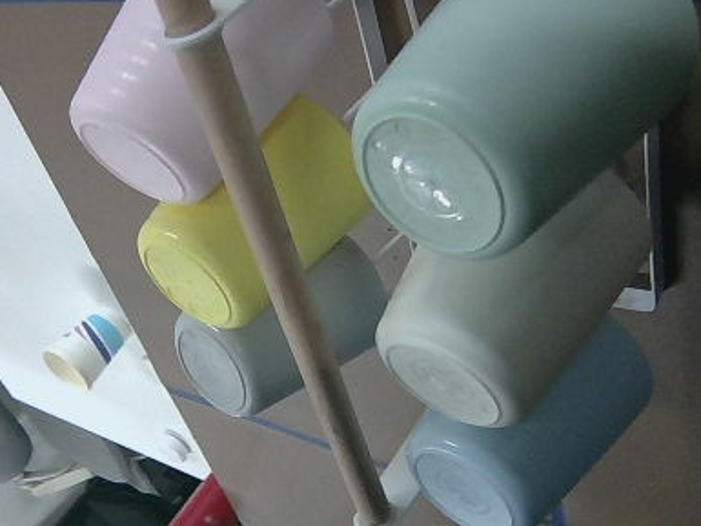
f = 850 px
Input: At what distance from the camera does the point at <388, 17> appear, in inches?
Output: 16.0 inches.
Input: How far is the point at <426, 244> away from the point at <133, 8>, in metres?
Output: 0.142 metres.
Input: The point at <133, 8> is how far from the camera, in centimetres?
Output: 30.3 centimetres.
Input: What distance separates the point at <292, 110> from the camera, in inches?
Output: 13.8 inches.
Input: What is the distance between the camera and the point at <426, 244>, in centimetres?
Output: 24.7 centimetres.
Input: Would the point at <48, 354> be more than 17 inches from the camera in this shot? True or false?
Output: True.
